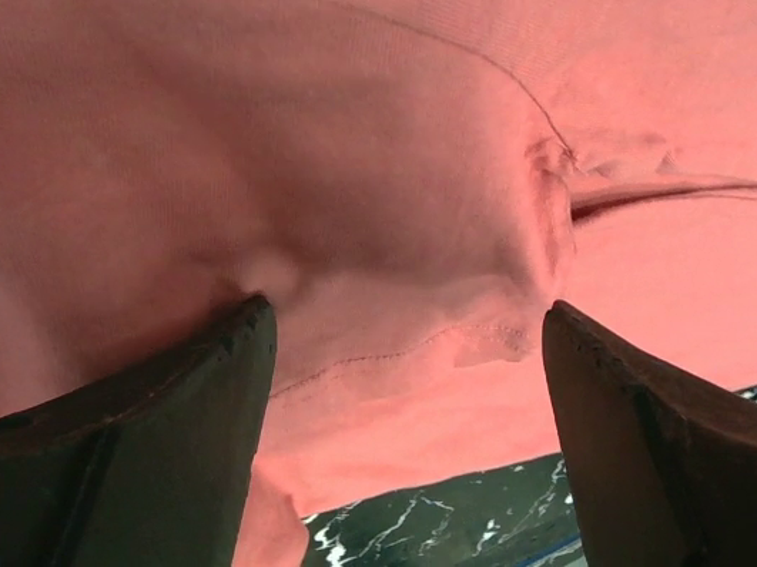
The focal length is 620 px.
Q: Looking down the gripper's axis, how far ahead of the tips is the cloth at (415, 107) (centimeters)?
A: approx. 1.9cm
